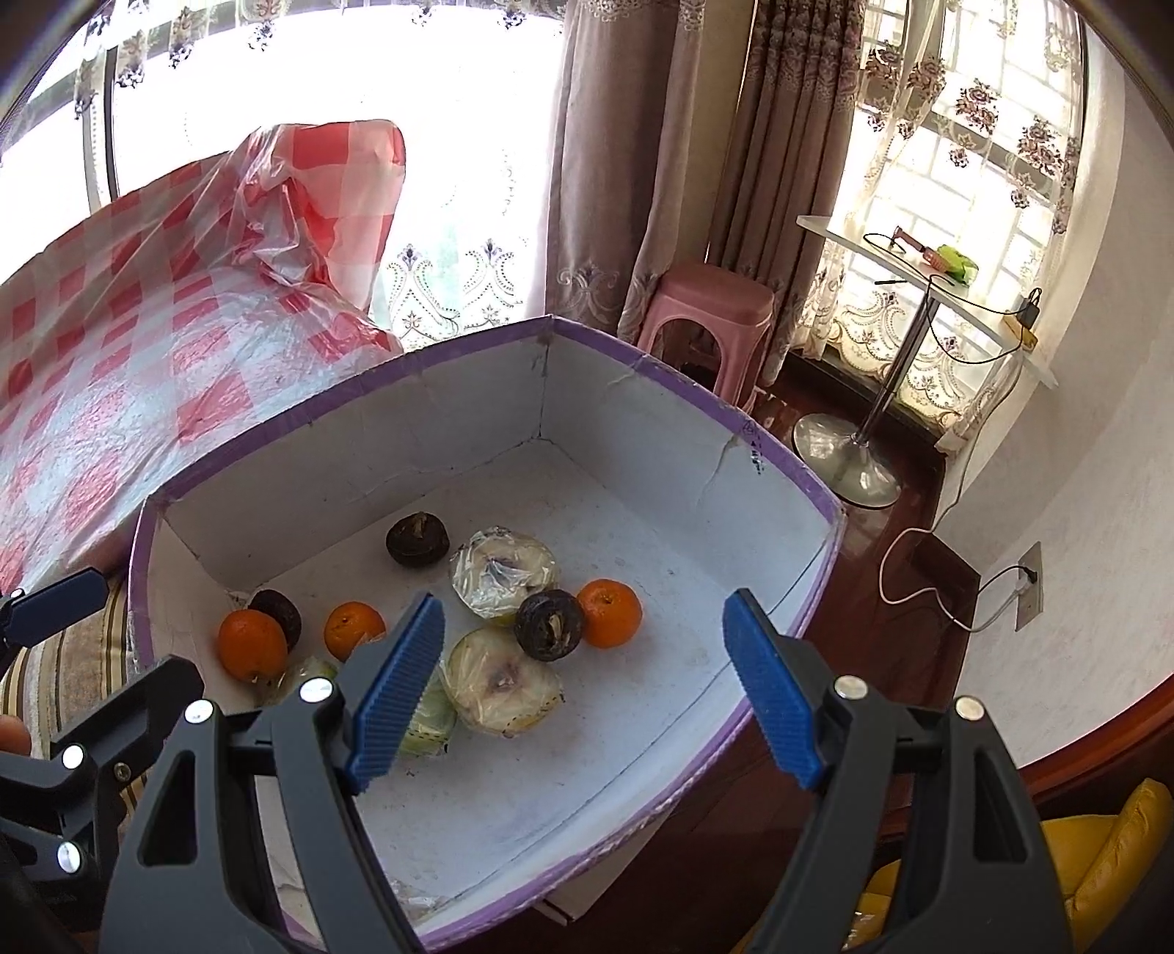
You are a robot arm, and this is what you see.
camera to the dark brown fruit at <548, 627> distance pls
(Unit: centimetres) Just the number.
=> 22.3
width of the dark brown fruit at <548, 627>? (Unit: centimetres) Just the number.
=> 3.8
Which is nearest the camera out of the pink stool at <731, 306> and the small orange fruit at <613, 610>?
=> small orange fruit
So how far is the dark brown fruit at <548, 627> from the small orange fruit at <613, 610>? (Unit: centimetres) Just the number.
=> 4.3
